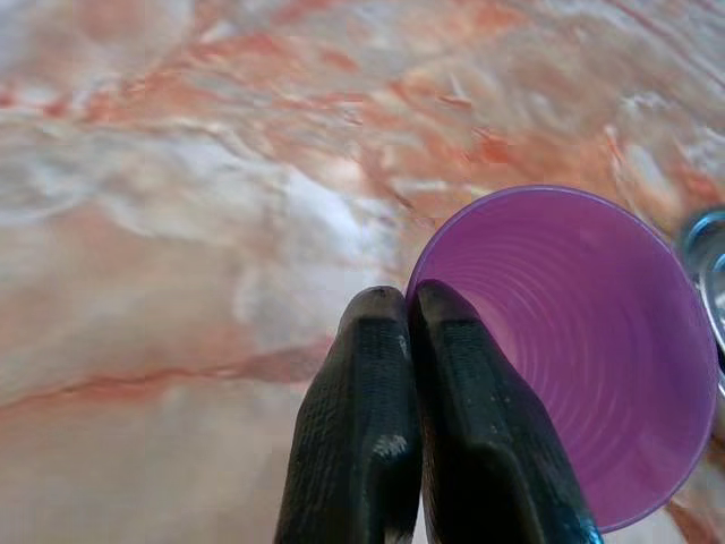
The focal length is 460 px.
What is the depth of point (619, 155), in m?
0.346
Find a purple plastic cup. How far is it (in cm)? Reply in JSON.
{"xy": [585, 299], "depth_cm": 12.7}
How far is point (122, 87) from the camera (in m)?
0.258
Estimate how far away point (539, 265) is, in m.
0.131
